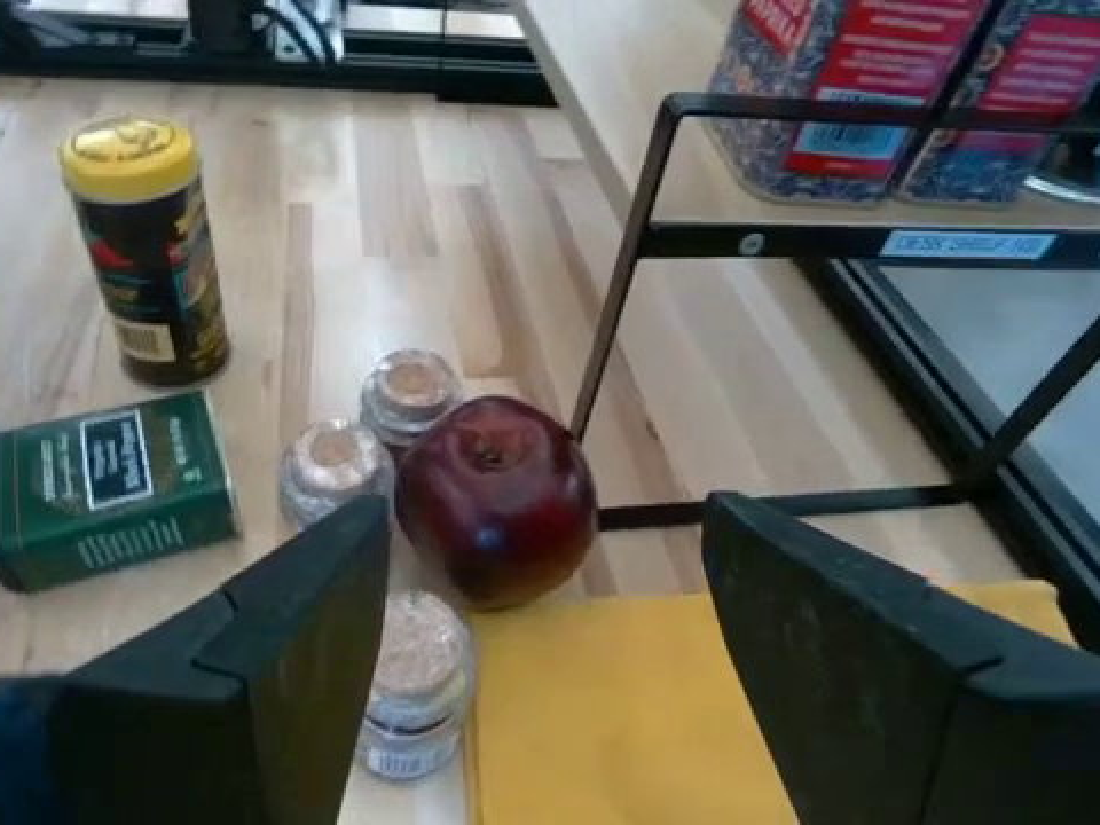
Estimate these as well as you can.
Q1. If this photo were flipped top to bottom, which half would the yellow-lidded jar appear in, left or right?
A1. left

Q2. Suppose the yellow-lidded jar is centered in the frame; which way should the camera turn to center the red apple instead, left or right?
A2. right

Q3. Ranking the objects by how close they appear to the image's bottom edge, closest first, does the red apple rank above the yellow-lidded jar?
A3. yes

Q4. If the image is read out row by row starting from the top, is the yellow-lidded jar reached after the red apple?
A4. no

